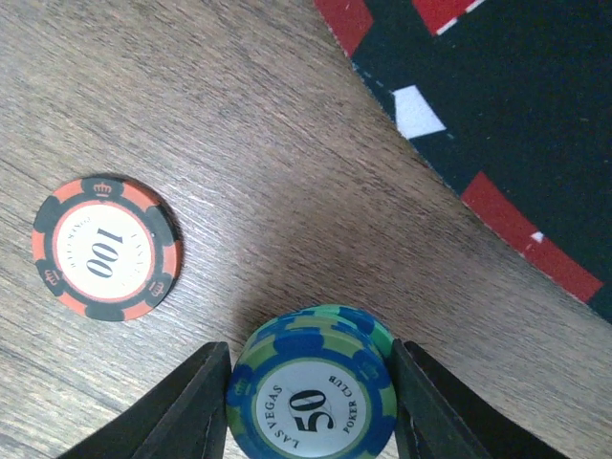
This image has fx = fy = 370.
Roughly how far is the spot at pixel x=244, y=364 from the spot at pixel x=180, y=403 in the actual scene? ~2.2 centimetres
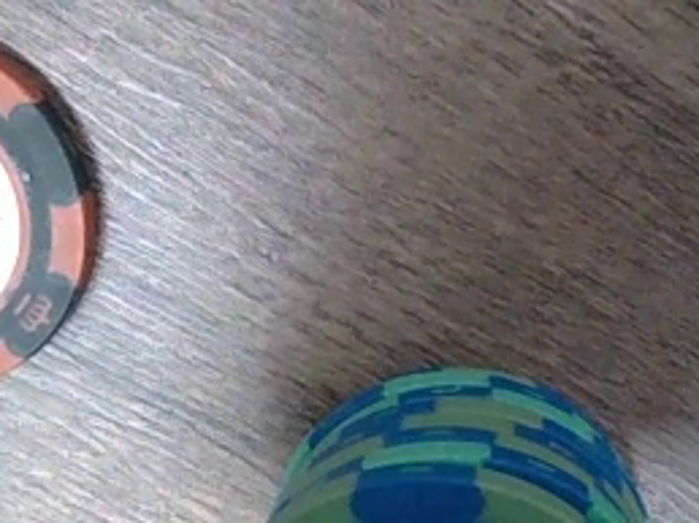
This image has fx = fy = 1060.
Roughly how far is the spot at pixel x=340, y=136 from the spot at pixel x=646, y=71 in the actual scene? ~3.1 centimetres
